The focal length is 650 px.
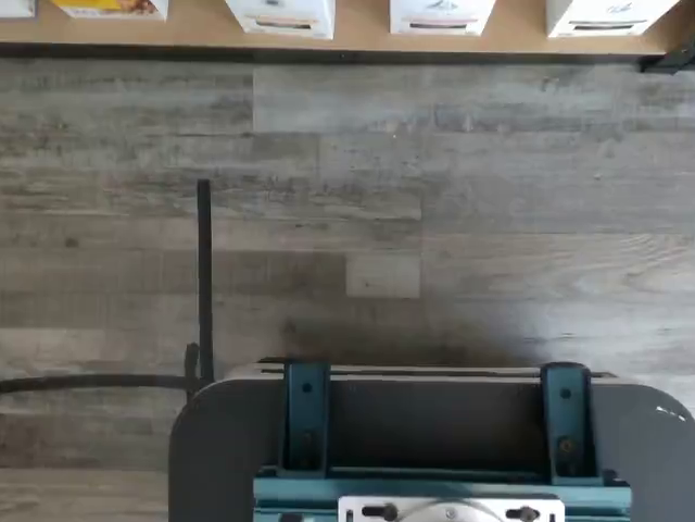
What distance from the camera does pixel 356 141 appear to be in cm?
94.7

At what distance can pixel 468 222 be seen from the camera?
0.94 meters

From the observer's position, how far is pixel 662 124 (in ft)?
3.05

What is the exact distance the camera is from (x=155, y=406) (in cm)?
97.3

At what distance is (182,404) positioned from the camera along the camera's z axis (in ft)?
3.20

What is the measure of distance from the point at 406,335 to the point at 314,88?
38.1 cm

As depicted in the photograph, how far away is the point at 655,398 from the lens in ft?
2.02

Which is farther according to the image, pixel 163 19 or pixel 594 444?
pixel 163 19

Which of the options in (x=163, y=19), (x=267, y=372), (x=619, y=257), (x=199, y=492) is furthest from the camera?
(x=619, y=257)

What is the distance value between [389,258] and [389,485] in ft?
1.42

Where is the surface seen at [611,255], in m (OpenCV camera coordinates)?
(0.363, -0.026, 0.935)

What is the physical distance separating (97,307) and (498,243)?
59.4cm

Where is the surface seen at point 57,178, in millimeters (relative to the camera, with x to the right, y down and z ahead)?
(-440, -138, 968)

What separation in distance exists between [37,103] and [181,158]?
0.748 feet

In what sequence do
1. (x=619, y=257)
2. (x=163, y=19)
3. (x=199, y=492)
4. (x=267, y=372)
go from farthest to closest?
1. (x=619, y=257)
2. (x=163, y=19)
3. (x=267, y=372)
4. (x=199, y=492)

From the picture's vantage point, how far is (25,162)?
3.182 feet

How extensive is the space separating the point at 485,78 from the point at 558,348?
399 mm

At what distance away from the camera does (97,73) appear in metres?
0.96

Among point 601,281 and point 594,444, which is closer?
point 594,444

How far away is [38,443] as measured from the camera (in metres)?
0.98

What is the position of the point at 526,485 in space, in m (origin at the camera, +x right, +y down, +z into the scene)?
(0.143, 0.179, 0.556)

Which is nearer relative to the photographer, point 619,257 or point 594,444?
point 594,444

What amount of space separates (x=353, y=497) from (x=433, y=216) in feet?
1.58
